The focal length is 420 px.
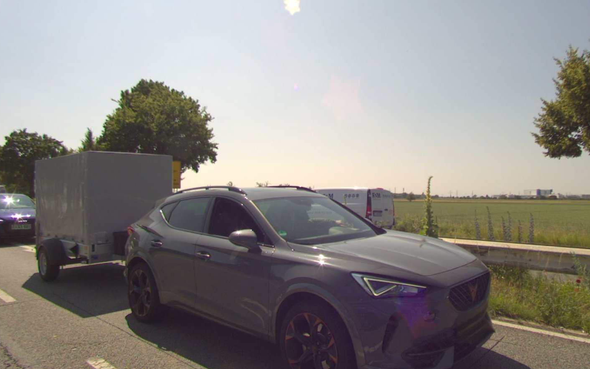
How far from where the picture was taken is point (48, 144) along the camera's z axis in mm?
72935

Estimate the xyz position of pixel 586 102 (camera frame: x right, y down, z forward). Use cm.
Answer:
(1179, -320, 1593)

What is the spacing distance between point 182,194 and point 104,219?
2.33 metres

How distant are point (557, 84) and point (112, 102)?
32402mm

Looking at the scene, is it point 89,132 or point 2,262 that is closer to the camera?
point 2,262

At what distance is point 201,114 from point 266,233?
3691cm

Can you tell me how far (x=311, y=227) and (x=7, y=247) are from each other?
36.6 ft

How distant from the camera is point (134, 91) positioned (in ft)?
137

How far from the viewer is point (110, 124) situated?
41661 millimetres

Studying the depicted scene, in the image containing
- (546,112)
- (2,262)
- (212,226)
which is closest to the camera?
(212,226)

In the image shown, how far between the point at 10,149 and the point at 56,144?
21.8ft

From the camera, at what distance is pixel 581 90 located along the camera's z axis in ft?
50.4

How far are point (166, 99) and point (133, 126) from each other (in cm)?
423

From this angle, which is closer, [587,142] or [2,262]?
[2,262]

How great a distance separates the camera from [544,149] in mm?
17676

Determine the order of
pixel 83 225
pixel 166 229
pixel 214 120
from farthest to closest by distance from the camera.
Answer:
pixel 214 120 > pixel 83 225 > pixel 166 229

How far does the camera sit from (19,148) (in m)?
70.5

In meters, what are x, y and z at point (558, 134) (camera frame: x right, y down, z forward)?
(11.72, -2.17, 17.65)

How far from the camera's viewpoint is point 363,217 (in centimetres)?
454

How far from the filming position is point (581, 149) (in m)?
16.8

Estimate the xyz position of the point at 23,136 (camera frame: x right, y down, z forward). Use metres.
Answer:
(-44.07, -7.66, 71.51)

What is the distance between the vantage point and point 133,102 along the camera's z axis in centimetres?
3684

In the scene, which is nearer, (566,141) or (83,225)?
(83,225)
